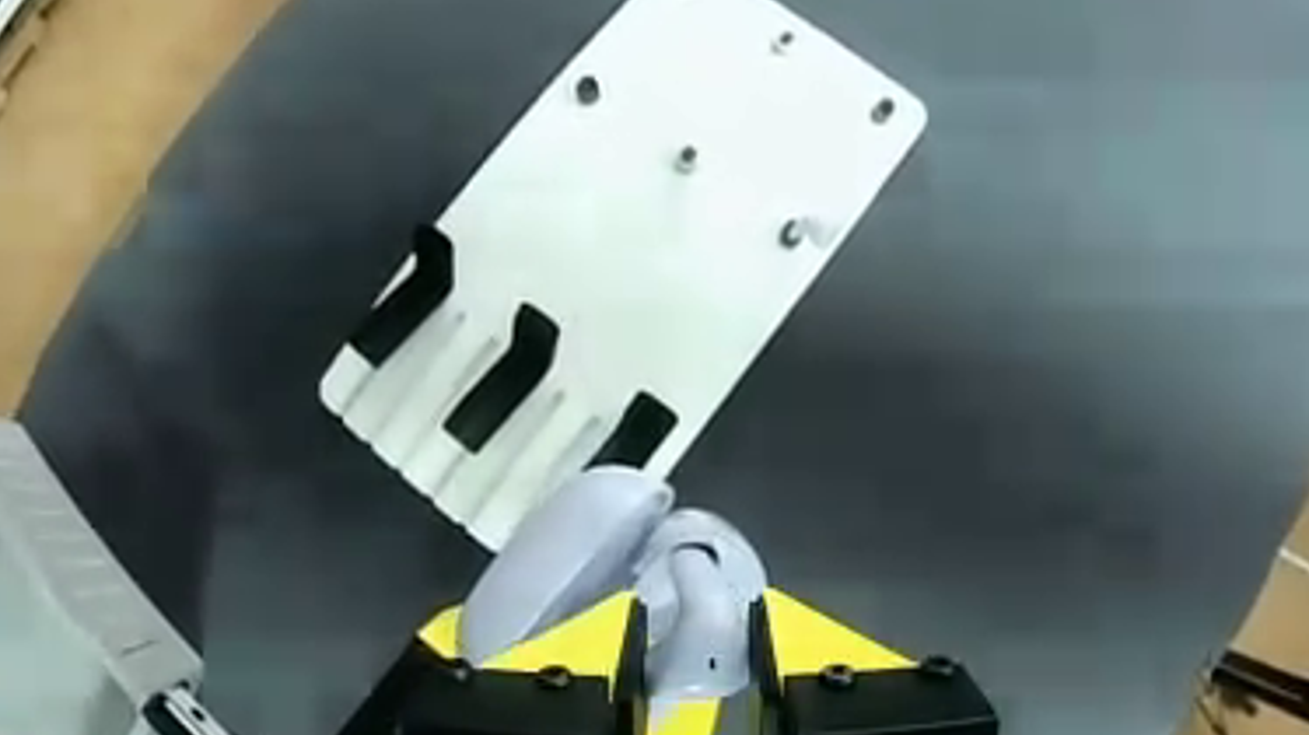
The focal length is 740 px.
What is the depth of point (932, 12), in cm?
37.0
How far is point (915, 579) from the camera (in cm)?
33.7
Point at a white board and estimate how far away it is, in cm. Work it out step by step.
Location: (712, 148)
Endpoints: (488, 161), (751, 359)
Span in pixels = √((751 - 488)² + (359 - 161)²) = 329 px
True span ≈ 15.8 cm
Depth = focal length × true span / span in pixels = 740 × 15.8 / 329 = 35.5 cm
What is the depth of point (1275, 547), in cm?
34.9
